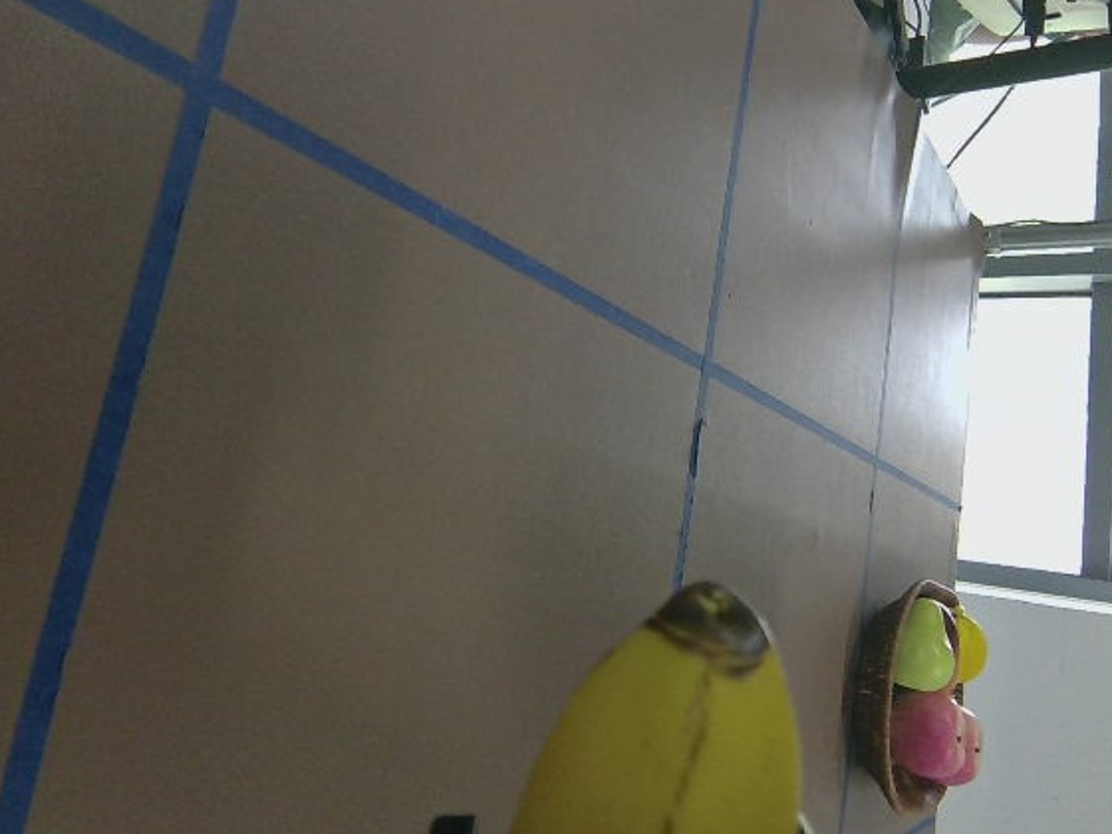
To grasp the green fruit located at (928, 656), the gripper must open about 53 millimeters.
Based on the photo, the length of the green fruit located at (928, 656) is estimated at 86 millimeters.
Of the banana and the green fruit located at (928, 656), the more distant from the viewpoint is the green fruit.
